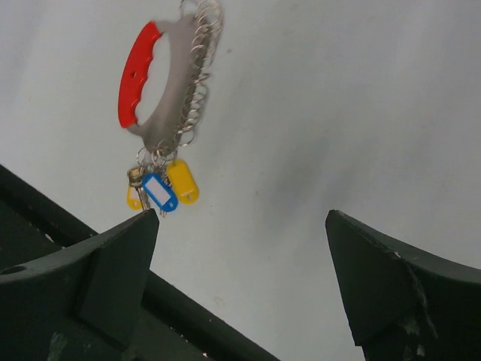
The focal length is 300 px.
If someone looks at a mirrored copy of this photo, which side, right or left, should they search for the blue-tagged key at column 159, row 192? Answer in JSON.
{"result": "right"}
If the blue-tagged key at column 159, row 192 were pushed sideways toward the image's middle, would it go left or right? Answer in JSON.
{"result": "right"}
